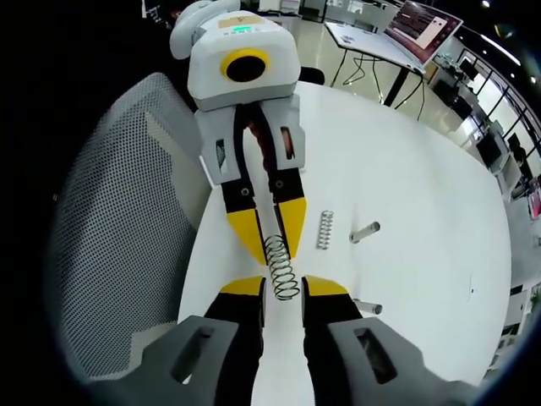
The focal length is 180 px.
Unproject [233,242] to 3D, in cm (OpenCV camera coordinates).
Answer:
(-5.7, 5.5, 22.0)

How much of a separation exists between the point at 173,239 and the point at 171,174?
0.298ft

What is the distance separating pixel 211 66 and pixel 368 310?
0.25m

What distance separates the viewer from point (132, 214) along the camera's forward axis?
0.15m

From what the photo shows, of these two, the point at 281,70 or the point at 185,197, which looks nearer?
the point at 281,70

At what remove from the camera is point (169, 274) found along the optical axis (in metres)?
0.21

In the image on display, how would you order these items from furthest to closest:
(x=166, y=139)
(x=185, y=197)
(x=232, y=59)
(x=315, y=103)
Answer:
(x=315, y=103), (x=185, y=197), (x=166, y=139), (x=232, y=59)

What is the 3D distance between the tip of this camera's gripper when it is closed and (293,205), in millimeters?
58

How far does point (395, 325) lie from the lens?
0.563ft

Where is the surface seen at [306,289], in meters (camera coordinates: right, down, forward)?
(0.016, 0.051, 0.091)

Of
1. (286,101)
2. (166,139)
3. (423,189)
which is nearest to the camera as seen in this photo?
(286,101)

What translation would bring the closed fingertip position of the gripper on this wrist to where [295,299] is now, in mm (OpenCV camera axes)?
(17, 61, 67)

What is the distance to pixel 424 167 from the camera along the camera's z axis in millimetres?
306

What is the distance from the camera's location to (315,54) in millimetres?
1594

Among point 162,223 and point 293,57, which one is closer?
point 293,57

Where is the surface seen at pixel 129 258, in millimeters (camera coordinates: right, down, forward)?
(-173, 69, 147)

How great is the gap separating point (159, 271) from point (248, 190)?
0.18 m

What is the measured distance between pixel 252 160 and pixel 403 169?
0.966ft

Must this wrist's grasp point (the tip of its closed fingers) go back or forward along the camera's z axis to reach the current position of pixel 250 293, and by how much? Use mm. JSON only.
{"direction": "back", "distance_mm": 41}

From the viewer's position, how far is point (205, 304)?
0.597 ft

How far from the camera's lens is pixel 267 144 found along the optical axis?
5.32 inches

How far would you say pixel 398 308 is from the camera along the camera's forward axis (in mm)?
184

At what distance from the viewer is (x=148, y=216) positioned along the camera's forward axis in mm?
179

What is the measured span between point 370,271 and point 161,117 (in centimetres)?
34.2

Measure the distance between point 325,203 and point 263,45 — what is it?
0.22 metres

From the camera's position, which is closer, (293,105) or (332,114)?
(293,105)

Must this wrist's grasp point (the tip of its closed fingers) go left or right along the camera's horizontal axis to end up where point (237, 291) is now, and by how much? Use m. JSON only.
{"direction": "left", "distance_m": 0.026}
